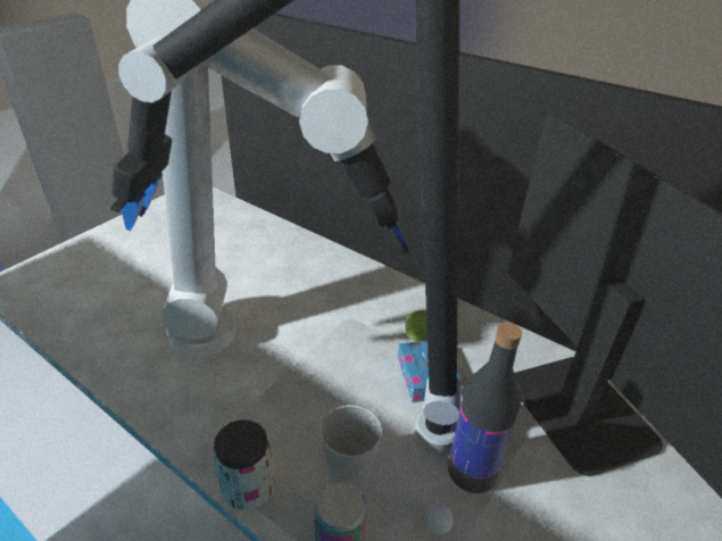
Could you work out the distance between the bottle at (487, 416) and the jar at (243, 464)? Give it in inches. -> about 13.0 in
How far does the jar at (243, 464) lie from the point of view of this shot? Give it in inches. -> about 29.0 in
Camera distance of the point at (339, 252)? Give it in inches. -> about 52.3 in
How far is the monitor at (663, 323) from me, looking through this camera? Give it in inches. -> about 30.0 in
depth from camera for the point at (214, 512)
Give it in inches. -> about 69.3 in
